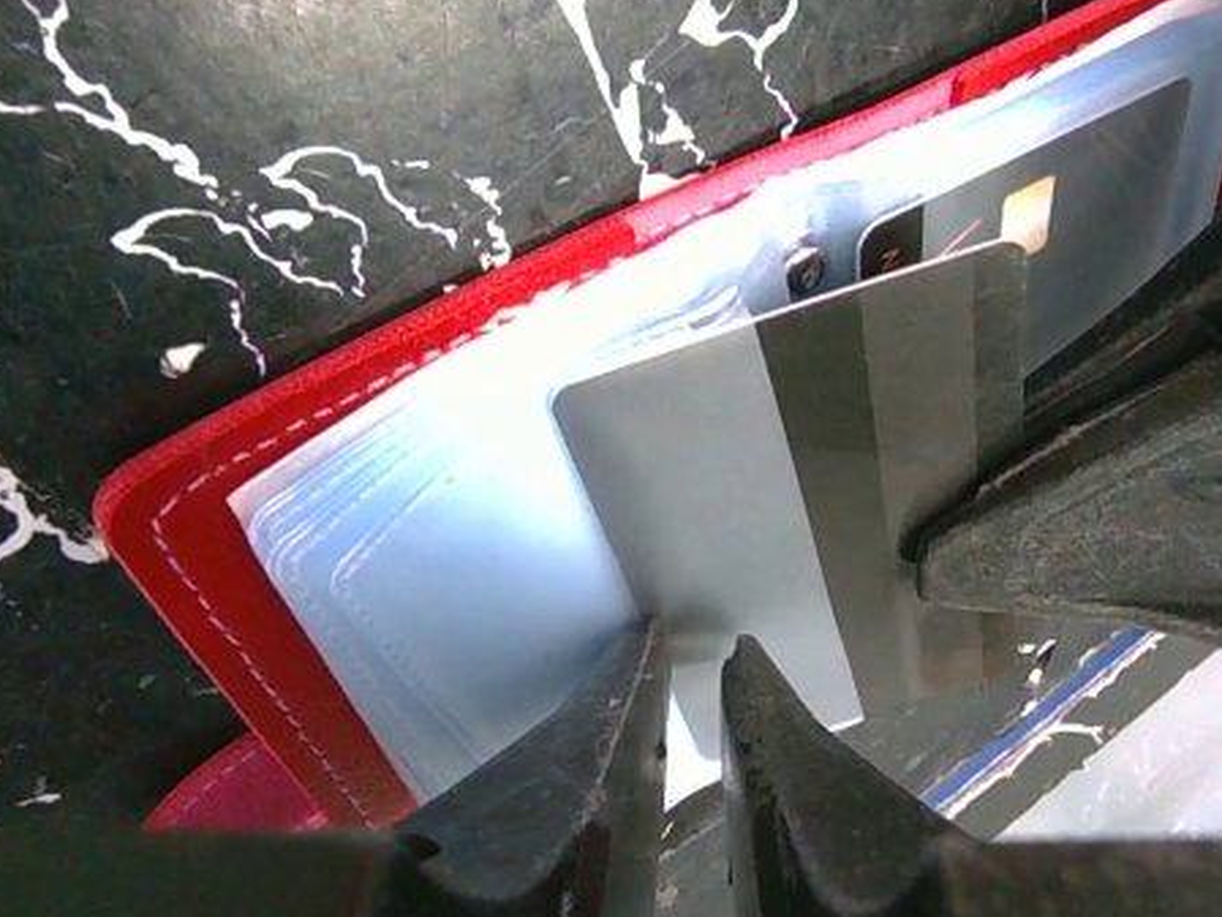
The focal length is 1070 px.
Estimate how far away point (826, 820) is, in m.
0.080
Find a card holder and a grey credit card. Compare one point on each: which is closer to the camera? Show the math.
Card holder: pixel (325, 537), depth: about 10.4 cm
Grey credit card: pixel (760, 463), depth: about 13.0 cm
Depths: 10.4 < 13.0
Closer: card holder
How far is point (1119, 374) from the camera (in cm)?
13.6
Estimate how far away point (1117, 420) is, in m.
0.129
